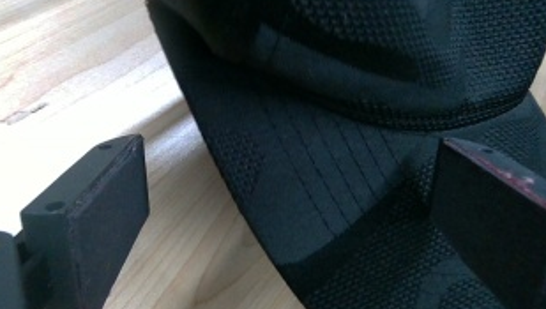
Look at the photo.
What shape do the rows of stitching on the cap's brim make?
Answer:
Roughly parallel lines
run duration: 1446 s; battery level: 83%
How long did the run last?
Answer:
1446 s
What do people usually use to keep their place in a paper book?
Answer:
A bookmark
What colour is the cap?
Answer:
The cap is very dark, close to black.
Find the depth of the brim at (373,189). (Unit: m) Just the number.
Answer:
0.112
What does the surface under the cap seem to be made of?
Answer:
Light wood
